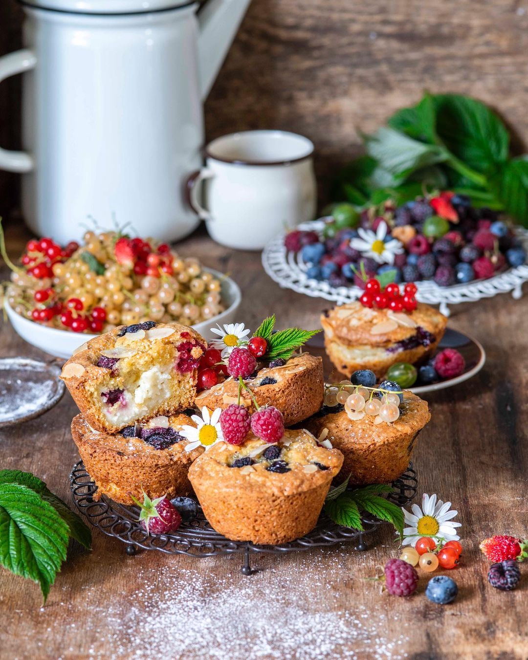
How far does the camera sit from the small ceramic plate at column 446, row 342 (cm)? Number only.
Answer:
86.9
What's the depth to the green leaf sprig at column 282, row 339 (cm)? Number only.
Answer:
71.4
Which is the far one, the muffin at column 265, row 486 or the white ceramic bowl?
Answer:
white ceramic bowl
What's the depth to the white enamel mug at column 254, row 186 (cm)? Number only.
Answer:
104.1
Please compute the straight-line distance between the green leaf sprig at column 282, row 339 and the metal wire trivet at column 212, row 539. Give it in cm. Number only.
Answer:
12.2
Relative to the camera, is the spot at column 494, row 65 nearer than the metal wire trivet?
Answer:
No.
Find the depth of the spot at column 310, row 116. Give it in cm. Number only.
Answer:
116.7
i need the depth for the spot at column 21, row 458
Give it in cm. Number only.
Answer:
77.9
